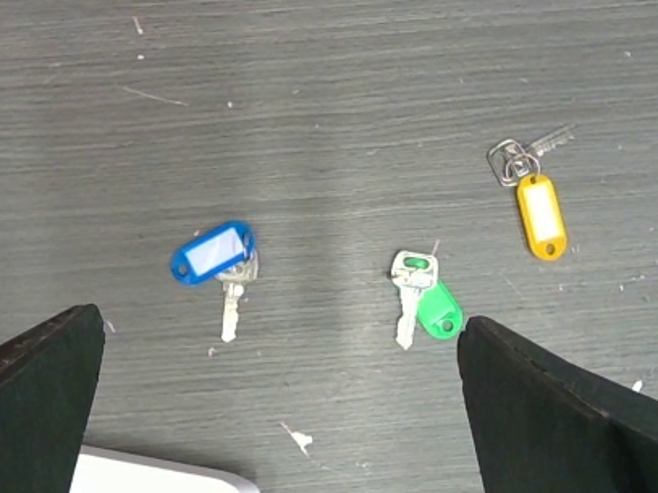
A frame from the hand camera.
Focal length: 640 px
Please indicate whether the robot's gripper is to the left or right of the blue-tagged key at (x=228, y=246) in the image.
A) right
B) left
A
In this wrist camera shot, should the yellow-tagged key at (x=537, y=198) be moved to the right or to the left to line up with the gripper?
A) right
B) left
B
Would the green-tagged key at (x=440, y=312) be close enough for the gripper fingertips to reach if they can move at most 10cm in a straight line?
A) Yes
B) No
B
